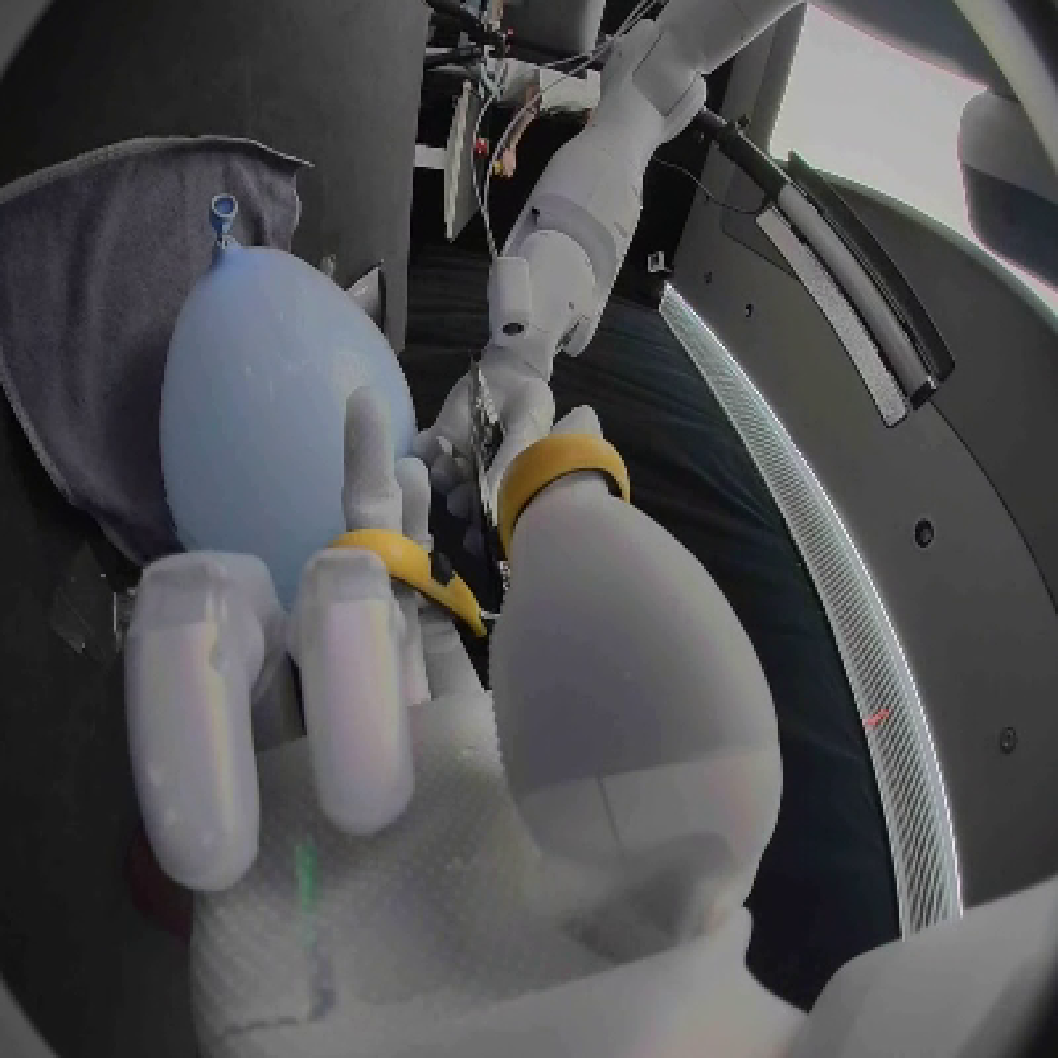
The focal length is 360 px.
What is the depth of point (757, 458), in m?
1.565
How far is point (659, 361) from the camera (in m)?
2.036
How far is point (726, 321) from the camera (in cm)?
185.1
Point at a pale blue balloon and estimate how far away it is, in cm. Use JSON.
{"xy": [268, 355], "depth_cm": 13.6}
